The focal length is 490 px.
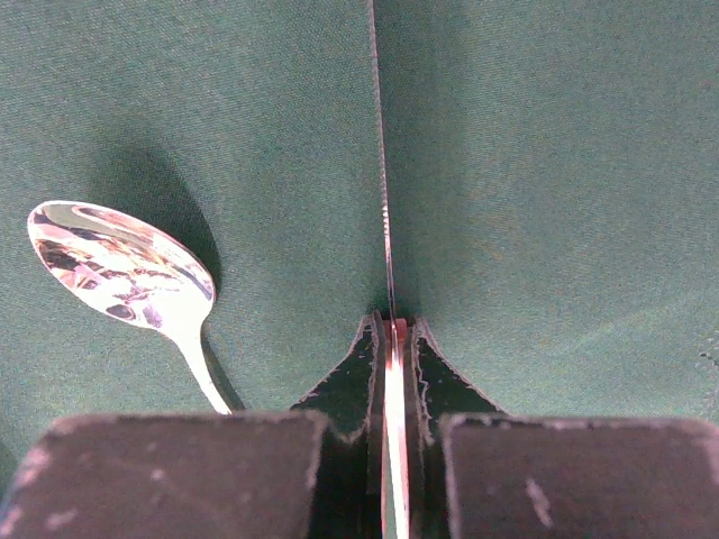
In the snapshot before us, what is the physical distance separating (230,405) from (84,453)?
0.14 meters

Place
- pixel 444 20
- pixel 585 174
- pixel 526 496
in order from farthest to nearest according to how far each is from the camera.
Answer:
pixel 585 174 → pixel 444 20 → pixel 526 496

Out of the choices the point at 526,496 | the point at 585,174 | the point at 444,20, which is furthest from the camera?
the point at 585,174

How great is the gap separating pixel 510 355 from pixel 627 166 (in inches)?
2.76

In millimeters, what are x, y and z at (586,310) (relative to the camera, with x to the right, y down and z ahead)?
(73, 13, 150)

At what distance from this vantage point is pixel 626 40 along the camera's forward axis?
107mm

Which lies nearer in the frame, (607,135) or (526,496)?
(526,496)

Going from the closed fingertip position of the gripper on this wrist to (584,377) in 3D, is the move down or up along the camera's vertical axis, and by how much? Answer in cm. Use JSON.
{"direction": "down", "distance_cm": 2.2}

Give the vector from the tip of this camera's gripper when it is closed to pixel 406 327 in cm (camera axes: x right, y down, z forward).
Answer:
(0.1, -0.2, -1.7)

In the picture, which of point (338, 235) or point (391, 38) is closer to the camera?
point (391, 38)

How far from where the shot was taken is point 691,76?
11.1 cm

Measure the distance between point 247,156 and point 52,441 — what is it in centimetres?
9.3

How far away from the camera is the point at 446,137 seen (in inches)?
4.67

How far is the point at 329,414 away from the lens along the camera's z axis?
76 mm

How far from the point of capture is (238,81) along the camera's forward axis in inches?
4.36

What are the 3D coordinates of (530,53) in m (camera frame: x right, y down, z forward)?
(0.039, -0.050, 0.108)

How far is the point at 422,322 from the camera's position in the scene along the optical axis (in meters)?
0.15

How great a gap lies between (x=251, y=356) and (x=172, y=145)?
0.224ft

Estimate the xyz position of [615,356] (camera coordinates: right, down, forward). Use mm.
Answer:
(89, 30, 161)

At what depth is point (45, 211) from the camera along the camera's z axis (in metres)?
0.11

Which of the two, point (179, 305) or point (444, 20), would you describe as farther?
point (179, 305)

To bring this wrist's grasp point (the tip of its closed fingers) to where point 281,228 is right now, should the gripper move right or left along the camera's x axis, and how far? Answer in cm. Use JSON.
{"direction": "left", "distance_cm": 3.2}

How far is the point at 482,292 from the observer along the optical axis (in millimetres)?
145

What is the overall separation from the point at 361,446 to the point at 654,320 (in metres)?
0.15

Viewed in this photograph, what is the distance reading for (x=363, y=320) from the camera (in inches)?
5.81

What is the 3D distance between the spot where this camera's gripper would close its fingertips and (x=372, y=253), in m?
0.03

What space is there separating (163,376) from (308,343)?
4.8 centimetres
